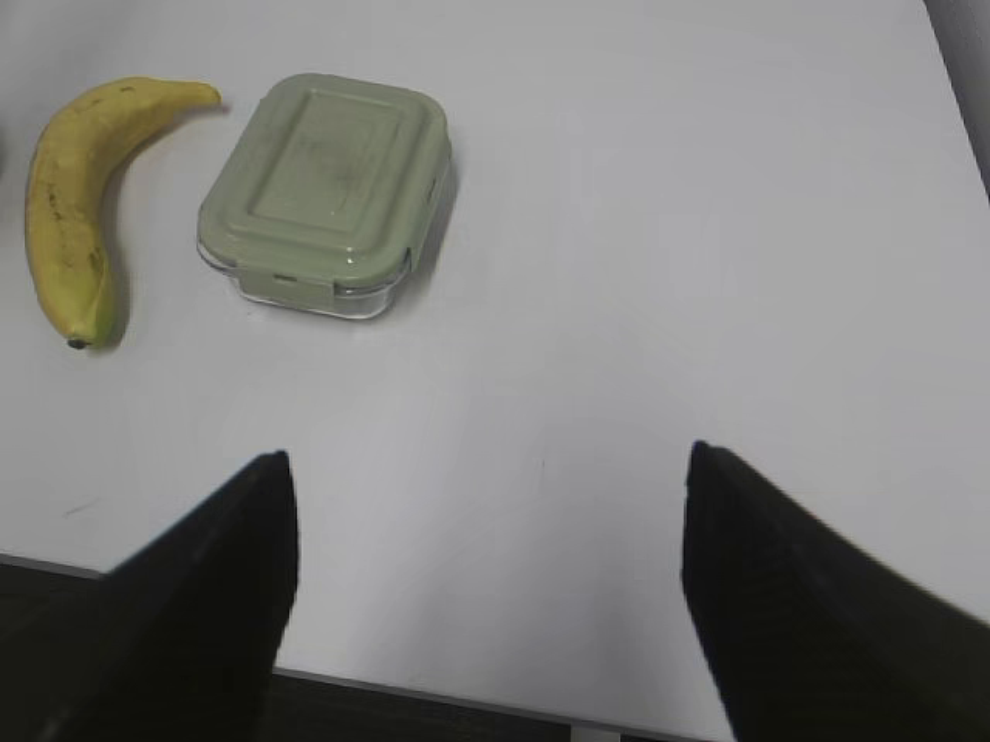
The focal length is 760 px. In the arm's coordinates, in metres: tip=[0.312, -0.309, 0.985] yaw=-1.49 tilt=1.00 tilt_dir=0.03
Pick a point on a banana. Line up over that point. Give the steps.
Banana: pixel (98, 130)
Spot straight below the gripper: (437, 702)
Offset right in the picture ≈ -0.193 m
Offset up in the picture ≈ 0.284 m
Picture right, in the arm's axes = (cos(yaw), sin(yaw)) = (cos(-1.49), sin(-1.49)) = (0.081, -0.997)
Picture up, in the arm's axes = (-sin(yaw), cos(yaw)) = (0.997, 0.081)
Move = offset right * picture right + offset up * picture up = -0.193 * (0.081, -0.997) + 0.284 * (0.997, 0.081) = (0.268, 0.215) m
New position = tip + move = (0.312, -0.309) + (0.268, 0.215) = (0.580, -0.094) m
Length of the move = sqrt(0.268^2 + 0.215^2) = 0.344 m
Lined up before the move (within 0.02 m)? 0.344 >= 0.02, so no
